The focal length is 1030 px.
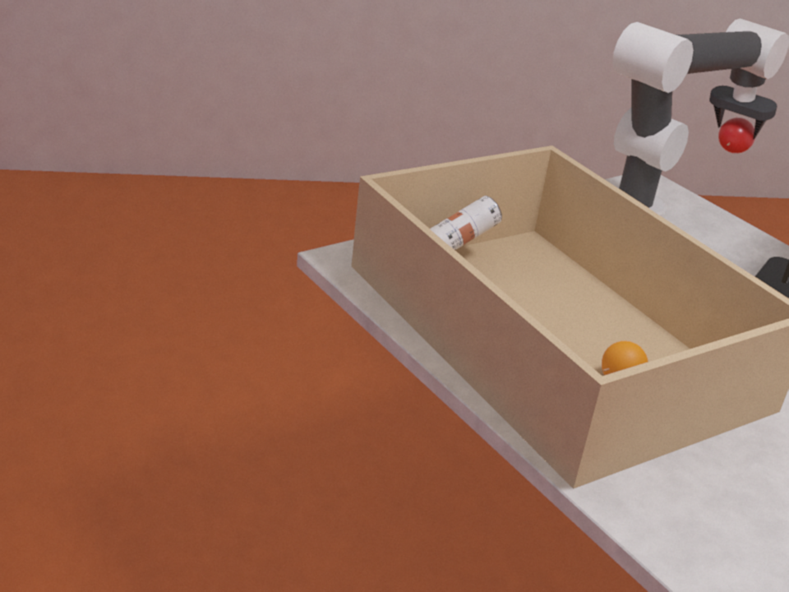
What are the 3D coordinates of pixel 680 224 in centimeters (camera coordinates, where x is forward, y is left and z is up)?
(203.4, -56.3, 14.0)

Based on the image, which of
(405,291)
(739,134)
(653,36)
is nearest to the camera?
(405,291)

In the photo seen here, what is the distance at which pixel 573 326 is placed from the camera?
5.478 ft

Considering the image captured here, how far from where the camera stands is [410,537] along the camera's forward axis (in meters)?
2.522

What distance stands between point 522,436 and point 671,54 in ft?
2.460

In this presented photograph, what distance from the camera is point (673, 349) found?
64.80 inches

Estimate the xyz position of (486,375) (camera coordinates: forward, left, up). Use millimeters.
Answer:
(1466, -131, -113)

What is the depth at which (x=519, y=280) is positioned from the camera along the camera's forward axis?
1.776m

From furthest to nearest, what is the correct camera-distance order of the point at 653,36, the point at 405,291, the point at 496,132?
the point at 496,132 > the point at 653,36 > the point at 405,291

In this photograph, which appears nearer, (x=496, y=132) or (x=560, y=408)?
(x=560, y=408)

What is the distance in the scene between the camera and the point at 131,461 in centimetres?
264.2

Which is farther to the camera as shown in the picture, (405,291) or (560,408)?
(405,291)

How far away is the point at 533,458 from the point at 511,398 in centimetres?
8.9

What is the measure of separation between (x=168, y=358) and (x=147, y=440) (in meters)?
0.370

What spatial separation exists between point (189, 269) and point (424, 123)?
1.161 meters

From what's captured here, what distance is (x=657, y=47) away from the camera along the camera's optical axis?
1766mm

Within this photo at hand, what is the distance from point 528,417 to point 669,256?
427 millimetres

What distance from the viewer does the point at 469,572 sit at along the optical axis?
2.445 meters

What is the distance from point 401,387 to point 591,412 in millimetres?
1768

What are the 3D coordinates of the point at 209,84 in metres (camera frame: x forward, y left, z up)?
(3.850, 0.688, 0.790)

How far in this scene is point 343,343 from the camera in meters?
3.189

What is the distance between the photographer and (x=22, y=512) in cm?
245.4
